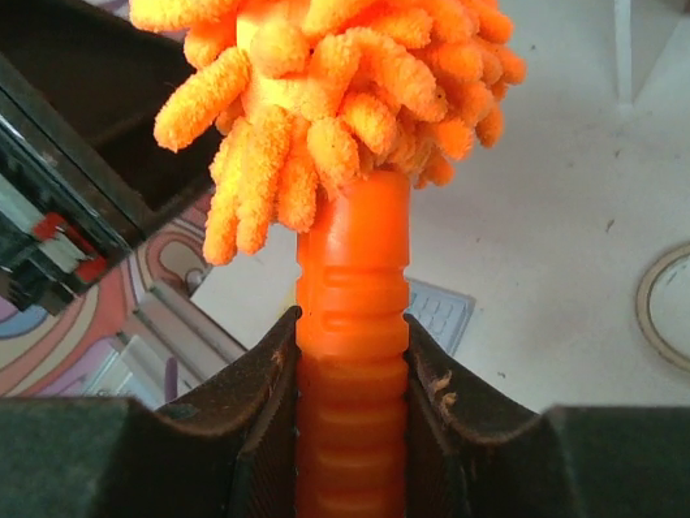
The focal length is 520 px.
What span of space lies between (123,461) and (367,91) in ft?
0.245

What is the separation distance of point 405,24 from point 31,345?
540 mm

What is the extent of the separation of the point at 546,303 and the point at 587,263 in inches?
1.63

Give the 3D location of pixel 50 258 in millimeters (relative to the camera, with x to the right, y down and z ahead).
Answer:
(-75, 0, 133)

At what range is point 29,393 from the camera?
52.6 centimetres

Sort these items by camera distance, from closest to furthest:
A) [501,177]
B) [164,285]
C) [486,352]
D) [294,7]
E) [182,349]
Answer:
[294,7] → [486,352] → [501,177] → [182,349] → [164,285]

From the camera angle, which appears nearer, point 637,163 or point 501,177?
point 637,163

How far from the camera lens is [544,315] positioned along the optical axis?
362 millimetres

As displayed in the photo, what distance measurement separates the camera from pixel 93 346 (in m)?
0.556

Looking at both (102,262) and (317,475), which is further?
(102,262)

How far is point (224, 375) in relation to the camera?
95 millimetres

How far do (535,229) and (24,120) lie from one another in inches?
14.03

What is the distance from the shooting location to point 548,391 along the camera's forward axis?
13.35 inches

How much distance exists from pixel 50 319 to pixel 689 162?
1.878 ft

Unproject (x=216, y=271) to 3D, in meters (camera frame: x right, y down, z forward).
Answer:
(-0.133, 0.013, 0.541)

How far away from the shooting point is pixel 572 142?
41.2cm

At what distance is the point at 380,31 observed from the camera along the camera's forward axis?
0.298 feet

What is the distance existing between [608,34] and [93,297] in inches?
21.65

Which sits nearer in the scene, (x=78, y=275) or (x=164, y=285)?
(x=78, y=275)

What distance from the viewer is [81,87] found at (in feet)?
0.426

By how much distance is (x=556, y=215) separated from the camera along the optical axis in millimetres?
391

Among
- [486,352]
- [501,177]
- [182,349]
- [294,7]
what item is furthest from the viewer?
[182,349]

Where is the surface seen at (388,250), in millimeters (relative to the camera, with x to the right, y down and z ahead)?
(9, -2, 104)
